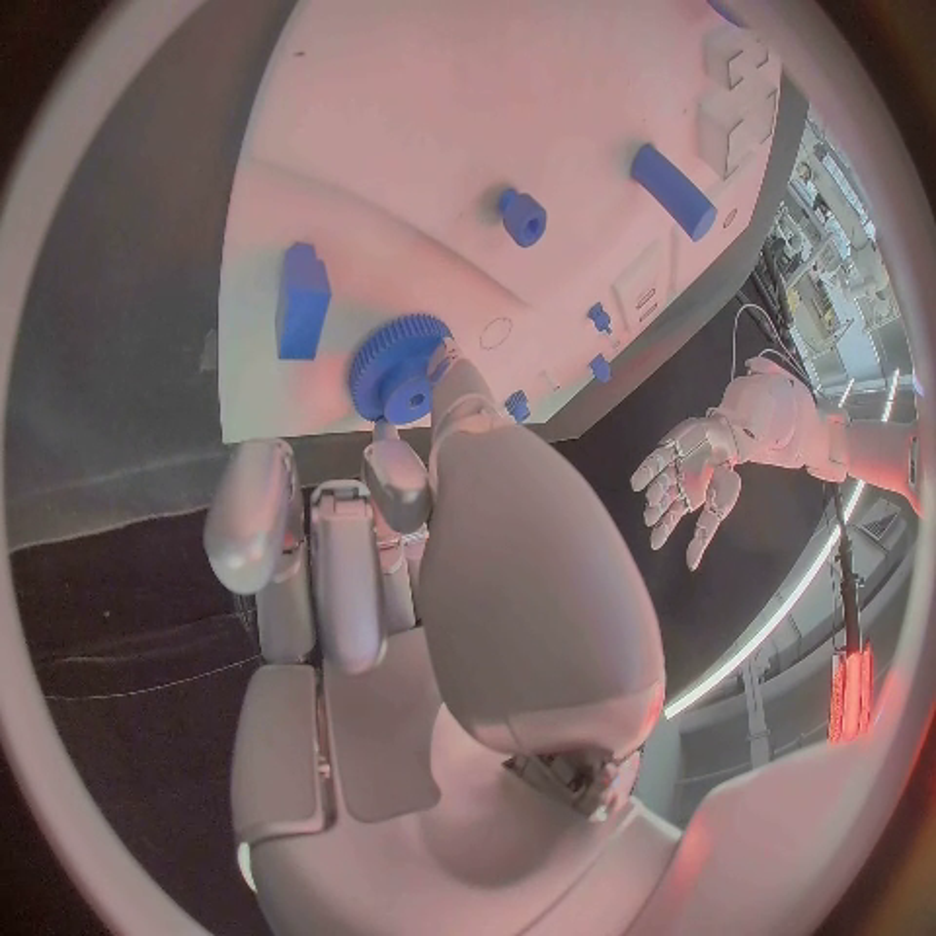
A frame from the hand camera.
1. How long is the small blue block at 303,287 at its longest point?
3.1 cm
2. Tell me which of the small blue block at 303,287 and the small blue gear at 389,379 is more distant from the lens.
The small blue gear
